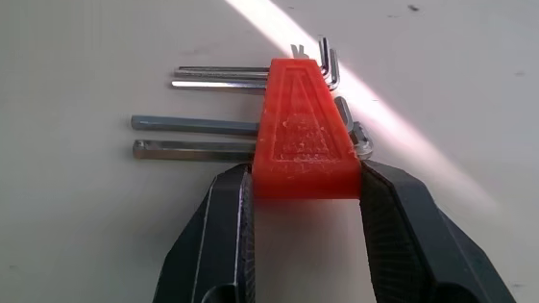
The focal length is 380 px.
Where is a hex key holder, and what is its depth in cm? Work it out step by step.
Position in the image: (304, 133)
Opposite edges: (259, 129), (346, 127)
Size in pixels = sqrt((346 - 259)**2 + (129 - 127)**2) = 87 px
Real size ~ 2.3 cm
Depth = focal length * real size / size in pixels = 380 * 2.3 / 87 = 10.0 cm
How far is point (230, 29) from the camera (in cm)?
14.0
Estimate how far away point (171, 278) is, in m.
0.062
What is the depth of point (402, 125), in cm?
12.5
